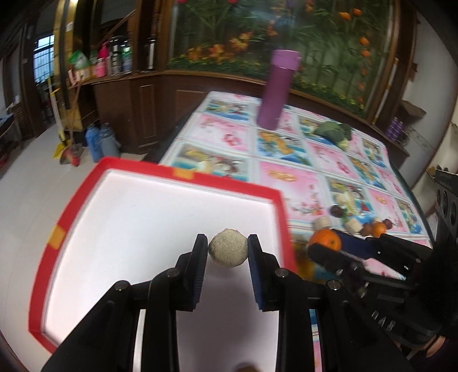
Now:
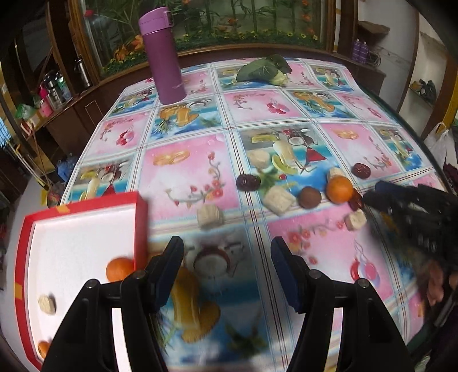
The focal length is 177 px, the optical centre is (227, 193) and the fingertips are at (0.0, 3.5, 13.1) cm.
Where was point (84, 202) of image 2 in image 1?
[216, 178]
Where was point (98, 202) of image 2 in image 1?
[234, 185]
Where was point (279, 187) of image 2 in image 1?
[356, 219]
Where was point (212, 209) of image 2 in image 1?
[328, 220]
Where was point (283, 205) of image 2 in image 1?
[357, 229]
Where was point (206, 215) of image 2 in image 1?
[325, 223]
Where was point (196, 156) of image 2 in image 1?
[301, 182]
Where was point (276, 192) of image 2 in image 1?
[355, 221]
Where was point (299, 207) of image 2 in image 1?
[359, 233]
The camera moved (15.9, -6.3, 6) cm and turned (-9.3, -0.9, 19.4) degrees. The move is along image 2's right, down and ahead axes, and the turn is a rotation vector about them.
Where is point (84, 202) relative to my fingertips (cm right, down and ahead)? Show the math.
Same point in image 1: (216, 178)
Lens distortion: too large to triangulate
Estimated depth ≈ 16.5 cm
Right of the camera ≈ -17.6 cm
Down from the camera ≈ 1.1 cm
From the fingertips = (right, down, depth) − fingertips = (-17.6, 1.1, 16.5) − (0.0, 3.5, 13.1) = (-17.6, -2.4, 3.4) cm
If I closed now, would that point be between the fingertips? no
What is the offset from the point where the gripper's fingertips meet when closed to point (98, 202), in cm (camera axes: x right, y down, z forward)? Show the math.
Same point in image 1: (234, 185)
Lens distortion: too large to triangulate
Estimated depth ≈ 17.0 cm
Right of the camera ≈ -15.4 cm
Down from the camera ≈ 1.0 cm
From the fingertips = (right, down, depth) − fingertips = (-15.4, 1.0, 17.0) − (0.0, 3.5, 13.1) = (-15.4, -2.5, 3.9) cm
If I closed now, would that point be between the fingertips? no
